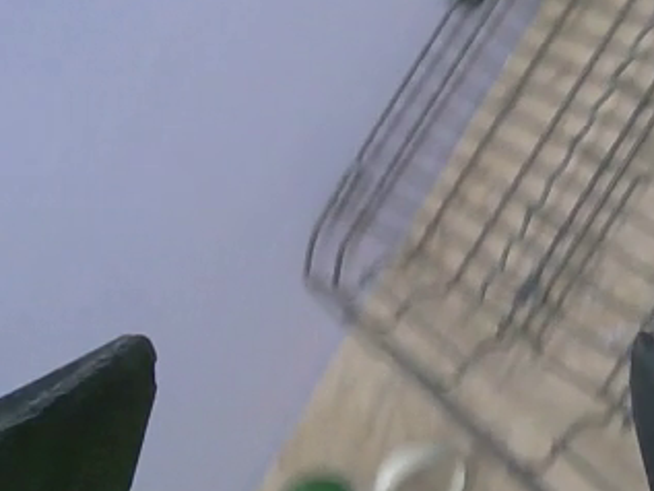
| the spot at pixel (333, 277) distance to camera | 71.1 cm. |
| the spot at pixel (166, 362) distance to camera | 67.6 cm. |
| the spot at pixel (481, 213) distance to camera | 66.9 cm. |
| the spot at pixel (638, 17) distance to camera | 61.5 cm. |
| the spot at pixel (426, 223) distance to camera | 71.4 cm. |
